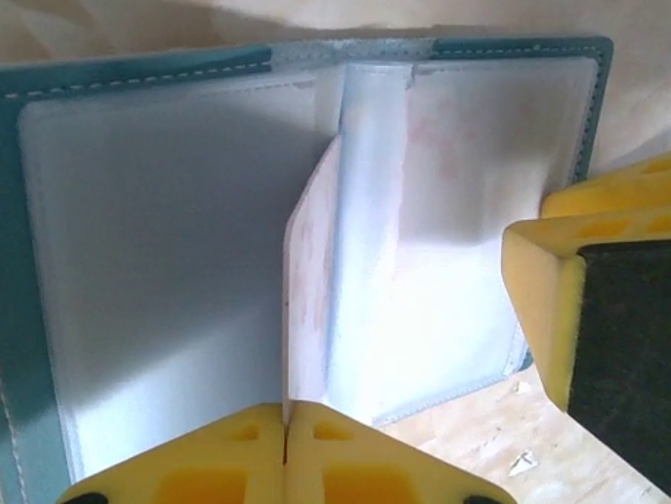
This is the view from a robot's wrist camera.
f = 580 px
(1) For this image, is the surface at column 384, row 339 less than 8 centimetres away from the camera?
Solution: No.
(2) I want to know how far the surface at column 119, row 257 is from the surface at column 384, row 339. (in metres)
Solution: 0.074 metres.
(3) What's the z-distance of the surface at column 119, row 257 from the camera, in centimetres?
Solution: 10.6 centimetres.
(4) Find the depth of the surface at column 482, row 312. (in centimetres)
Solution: 16.7 centimetres.
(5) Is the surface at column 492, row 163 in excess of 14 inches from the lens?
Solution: No.
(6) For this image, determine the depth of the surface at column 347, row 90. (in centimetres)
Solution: 11.8 centimetres.
